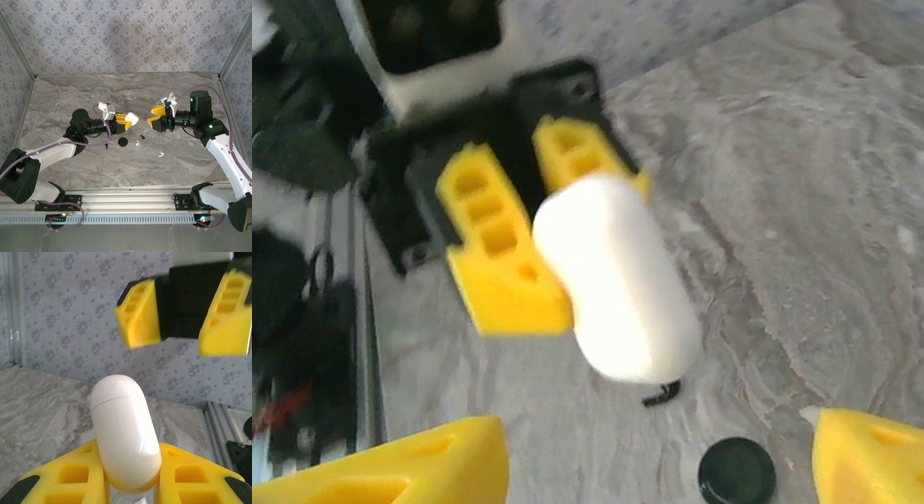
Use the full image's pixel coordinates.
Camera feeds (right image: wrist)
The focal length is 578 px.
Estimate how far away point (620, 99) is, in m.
0.746
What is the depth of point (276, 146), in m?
0.234
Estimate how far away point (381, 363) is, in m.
0.518
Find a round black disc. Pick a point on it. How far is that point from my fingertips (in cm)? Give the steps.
Where the fingertips would meet: pixel (662, 440), depth ≈ 9.4 cm
Round black disc: pixel (736, 476), depth ≈ 35.8 cm
Ahead = object depth - fingertip depth = 35.8 - 9.4 = 26.4 cm
Right of the fingertips ≈ 4.9 cm
Down from the fingertips ≈ 12.3 cm
Total distance = √(ahead² + right² + down²) = √(26.4² + 4.9² + 12.3²) = 29.5 cm
